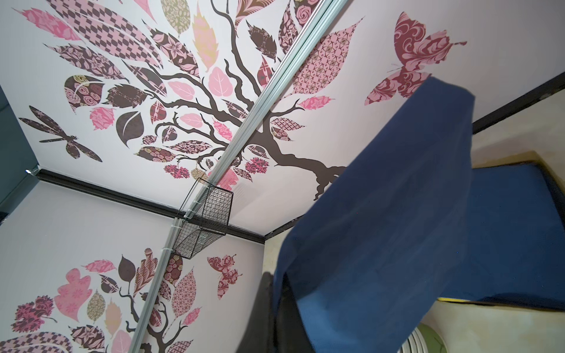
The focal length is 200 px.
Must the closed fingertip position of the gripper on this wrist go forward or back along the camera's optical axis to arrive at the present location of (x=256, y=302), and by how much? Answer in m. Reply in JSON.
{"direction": "back", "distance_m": 0.021}

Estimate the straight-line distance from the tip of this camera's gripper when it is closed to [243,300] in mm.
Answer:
993

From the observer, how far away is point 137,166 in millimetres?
683

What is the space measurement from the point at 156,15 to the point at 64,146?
559 mm

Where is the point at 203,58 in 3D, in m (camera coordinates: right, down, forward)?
(-0.147, -0.211, 0.404)

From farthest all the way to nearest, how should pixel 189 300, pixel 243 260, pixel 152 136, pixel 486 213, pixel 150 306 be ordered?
pixel 243 260 > pixel 189 300 > pixel 150 306 > pixel 152 136 > pixel 486 213

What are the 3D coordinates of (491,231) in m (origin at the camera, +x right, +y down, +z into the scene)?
(0.354, 0.095, 0.323)

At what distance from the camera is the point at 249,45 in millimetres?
382

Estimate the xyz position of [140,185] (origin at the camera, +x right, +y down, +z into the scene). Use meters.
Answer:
(-0.530, 0.058, 0.776)

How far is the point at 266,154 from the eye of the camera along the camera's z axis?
2.061 feet

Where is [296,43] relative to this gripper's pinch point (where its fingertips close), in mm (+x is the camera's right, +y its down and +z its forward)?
(38, -262, 259)

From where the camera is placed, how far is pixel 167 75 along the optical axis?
431 mm

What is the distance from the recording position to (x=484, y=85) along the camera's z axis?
420 mm

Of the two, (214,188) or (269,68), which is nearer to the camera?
(269,68)

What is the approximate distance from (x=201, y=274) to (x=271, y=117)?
73.9cm

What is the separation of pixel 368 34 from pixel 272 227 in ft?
2.790

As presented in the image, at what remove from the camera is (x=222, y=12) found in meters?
0.342

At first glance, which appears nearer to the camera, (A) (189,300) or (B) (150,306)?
(B) (150,306)

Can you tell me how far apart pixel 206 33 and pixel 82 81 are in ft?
1.067

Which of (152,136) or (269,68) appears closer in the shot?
(269,68)

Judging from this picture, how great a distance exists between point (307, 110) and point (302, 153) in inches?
5.88

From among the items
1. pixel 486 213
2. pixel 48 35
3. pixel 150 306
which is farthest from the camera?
pixel 150 306

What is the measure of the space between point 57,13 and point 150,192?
588 millimetres

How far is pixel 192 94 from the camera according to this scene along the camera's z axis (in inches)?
18.33

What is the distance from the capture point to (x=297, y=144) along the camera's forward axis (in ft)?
1.929

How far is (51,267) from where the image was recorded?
64.7 cm

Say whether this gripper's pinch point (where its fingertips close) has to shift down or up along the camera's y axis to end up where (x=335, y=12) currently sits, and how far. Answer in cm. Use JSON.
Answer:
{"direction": "up", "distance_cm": 28.4}
